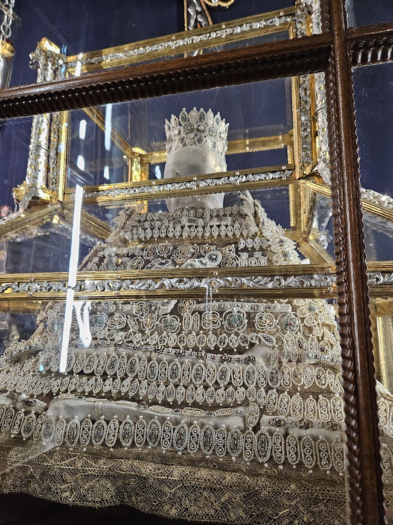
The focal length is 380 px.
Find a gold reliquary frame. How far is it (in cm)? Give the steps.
Position in the image: (151, 54)
Opposite edges: (33, 134), (311, 76)
Span in pixels = sqrt((311 - 33)**2 + (134 - 76)**2) = 284 px
Real span ~ 72.8 cm
Distance = focal length * real span / span in pixels = 380 * 72.8 / 284 = 97.4 cm
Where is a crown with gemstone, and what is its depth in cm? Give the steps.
Position in the image: (197, 131)
Opposite edges: (165, 129), (227, 132)
Span in pixels = sqrt((227 - 165)**2 + (132 - 129)**2) = 62 px
Real span ~ 15.9 cm
Distance = focal length * real span / span in pixels = 380 * 15.9 / 62 = 97.5 cm
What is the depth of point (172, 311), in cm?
58.0
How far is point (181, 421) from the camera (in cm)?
50.7
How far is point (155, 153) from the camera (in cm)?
97.2
